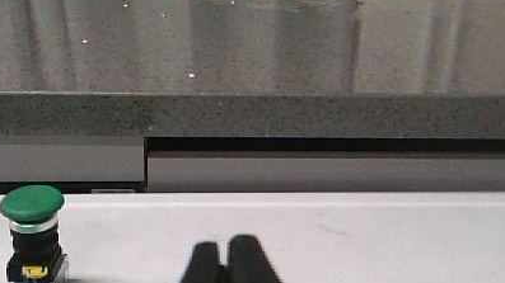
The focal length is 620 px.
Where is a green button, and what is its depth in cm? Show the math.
Position in the image: (36, 202)
Opposite edges: (0, 204), (62, 204)
Size in the image = 62 - 0 = 62 px
Actual size ≈ 3.7 cm
Depth = focal length · actual size / size in the image = 620 · 3.7 / 62 = 37.0 cm
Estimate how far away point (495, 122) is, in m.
0.54
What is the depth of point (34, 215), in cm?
38.2
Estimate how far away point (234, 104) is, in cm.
52.5
